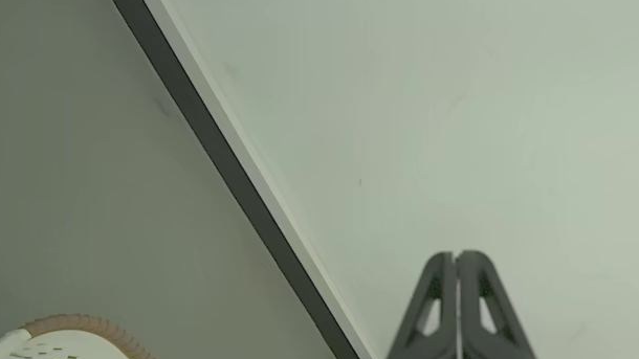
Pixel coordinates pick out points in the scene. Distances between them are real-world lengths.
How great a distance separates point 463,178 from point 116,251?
43.7 cm

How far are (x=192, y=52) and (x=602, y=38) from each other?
1.716ft

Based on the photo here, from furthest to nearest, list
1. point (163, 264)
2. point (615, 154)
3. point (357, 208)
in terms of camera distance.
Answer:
point (357, 208), point (163, 264), point (615, 154)

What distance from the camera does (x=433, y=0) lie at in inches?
23.82

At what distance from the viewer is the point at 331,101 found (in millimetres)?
711

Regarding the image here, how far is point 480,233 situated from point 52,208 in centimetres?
52.1

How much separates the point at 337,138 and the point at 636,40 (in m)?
0.403

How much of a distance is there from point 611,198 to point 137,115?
63.6 centimetres

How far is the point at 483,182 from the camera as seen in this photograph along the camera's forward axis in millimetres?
685

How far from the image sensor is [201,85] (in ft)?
2.478

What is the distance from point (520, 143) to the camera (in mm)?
642

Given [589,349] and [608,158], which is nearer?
[608,158]

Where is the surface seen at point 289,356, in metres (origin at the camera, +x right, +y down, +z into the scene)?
(-0.048, 0.289, 0.840)

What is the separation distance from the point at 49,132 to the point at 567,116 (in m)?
0.590

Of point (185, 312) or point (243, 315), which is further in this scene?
point (243, 315)

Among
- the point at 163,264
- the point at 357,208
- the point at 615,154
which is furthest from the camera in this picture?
the point at 357,208

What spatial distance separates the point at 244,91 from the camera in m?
0.750

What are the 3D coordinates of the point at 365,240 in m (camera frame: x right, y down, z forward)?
(0.071, 0.095, 0.799)

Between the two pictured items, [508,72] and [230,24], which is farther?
[230,24]

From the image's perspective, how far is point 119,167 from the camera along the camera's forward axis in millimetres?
682

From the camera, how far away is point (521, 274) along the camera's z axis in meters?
0.729

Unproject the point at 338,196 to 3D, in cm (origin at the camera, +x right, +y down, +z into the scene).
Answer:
(3.1, 2.6, 77.8)

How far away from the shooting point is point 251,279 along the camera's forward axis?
817 millimetres
